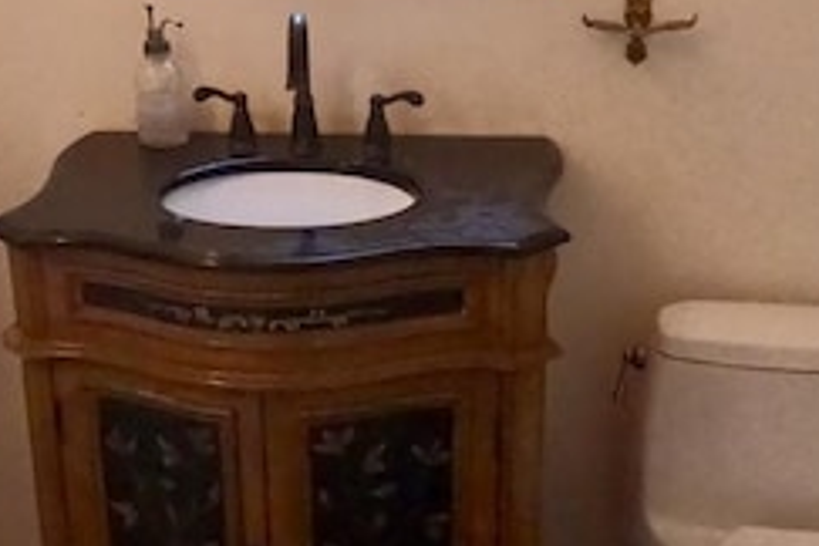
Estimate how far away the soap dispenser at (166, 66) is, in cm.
189.0
